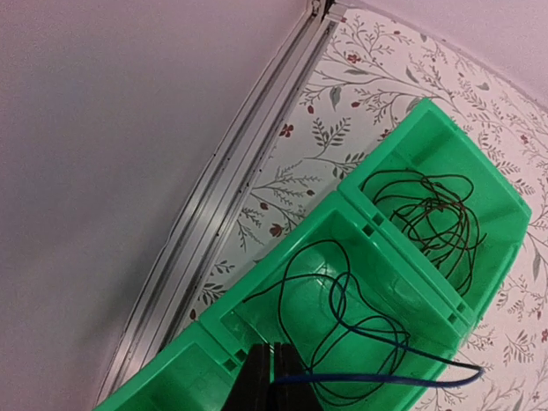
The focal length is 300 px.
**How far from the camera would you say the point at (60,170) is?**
126 mm

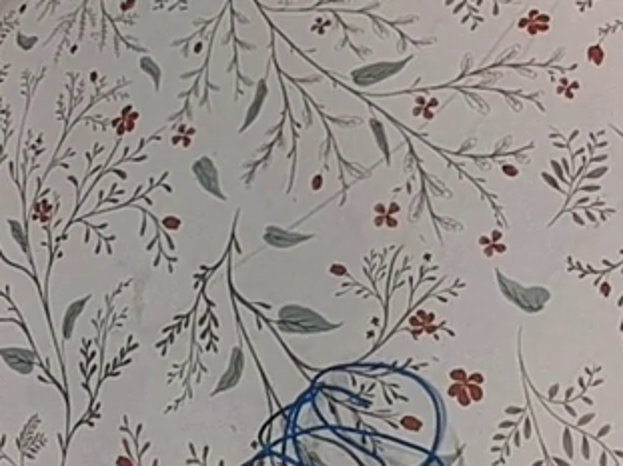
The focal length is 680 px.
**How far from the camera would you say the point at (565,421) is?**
277 mm

